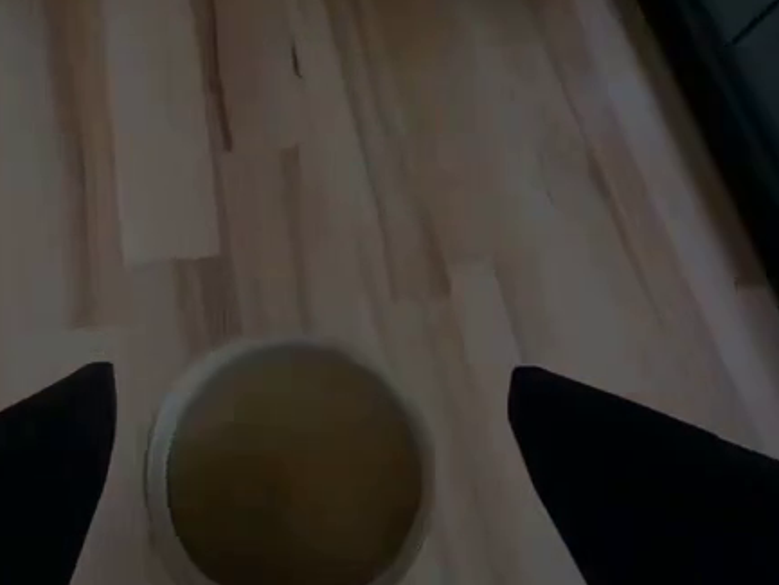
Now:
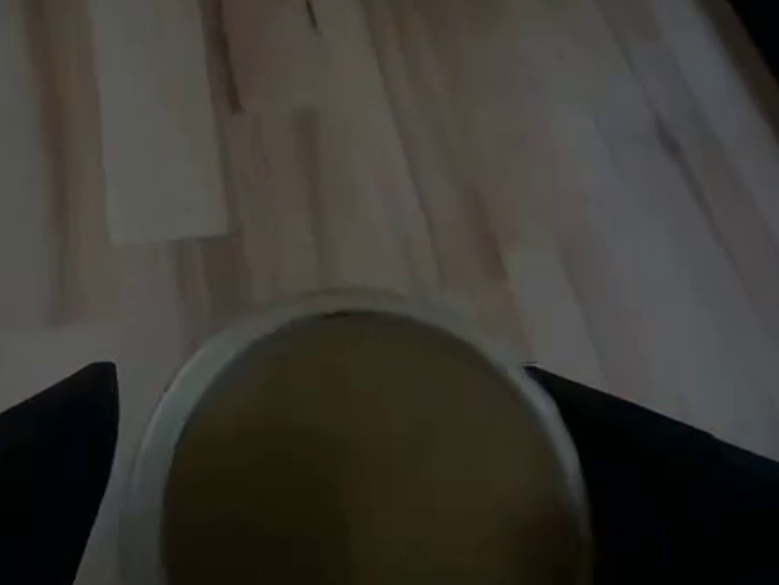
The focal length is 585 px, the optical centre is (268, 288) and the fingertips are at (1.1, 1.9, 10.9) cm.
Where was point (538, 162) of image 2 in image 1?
[483, 189]
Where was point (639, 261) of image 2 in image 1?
[562, 274]
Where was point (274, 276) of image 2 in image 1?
[256, 292]
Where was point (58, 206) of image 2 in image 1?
[79, 229]
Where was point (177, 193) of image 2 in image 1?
[178, 220]
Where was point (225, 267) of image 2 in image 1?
[216, 282]
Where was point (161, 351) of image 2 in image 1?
[162, 352]
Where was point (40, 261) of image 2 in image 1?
[63, 276]
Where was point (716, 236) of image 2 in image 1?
[627, 250]
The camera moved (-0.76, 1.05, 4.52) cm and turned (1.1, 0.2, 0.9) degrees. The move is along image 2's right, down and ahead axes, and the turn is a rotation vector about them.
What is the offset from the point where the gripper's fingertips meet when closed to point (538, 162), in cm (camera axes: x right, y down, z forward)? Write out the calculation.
In image 1: (483, 189)
Lens distortion: small
Corrected for the turn = (483, 189) rotated by (-1.1, -0.2, -0.9) degrees = (479, 197)
Parallax in x = 479 − 538 = -59 px
Pixels from centre = 479 − 268 = 211 px
Depth = (focal length × move right − pixels from centre × move ahead) / parallax = (585 × (-0.76) − 211 × 4.52) / (-59) = (-444.6 − 953.72) / (-59) = -1398.32 / (-59) = 23.7 cm
Right of the camera ≈ 11.1 cm
Down from the camera ≈ -5.1 cm
From the fingertips = (right, down, depth) − fingertips = (11.1, -5.1, 23.7) − (1.1, 1.9, 10.9) = (10.0, -7.0, 12.8) cm
Between the fingers? no
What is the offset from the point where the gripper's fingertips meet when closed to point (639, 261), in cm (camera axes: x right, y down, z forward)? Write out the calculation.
In image 1: (562, 274)
Lens distortion: small
Corrected for the turn = (562, 274) rotated by (-1.1, -0.2, -0.9) degrees = (559, 281)
Parallax in x = 559 − 639 = -80 px
Pixels from centre = 559 − 268 = 291 px
Depth = (focal length × move right − pixels from centre × move ahead) / parallax = (585 × (-0.76) − 291 × 4.52) / (-80) = (-444.6 − 1315.32) / (-80) = -1759.92 / (-80) = 22.0 cm
Right of the camera = (x − centre x) × depth / focal length = (639 − 268) × 22.0 / 585 = 14.0 cm
Down from the camera = (y − centre y) × depth / focal length = (261 − 288) × 22.0 / 585 = -1.0 cm
From the fingertips = (right, down, depth) − fingertips = (14.0, -1.0, 22.0) − (1.1, 1.9, 10.9) = (12.9, -2.9, 11.1) cm
Between the fingers? no
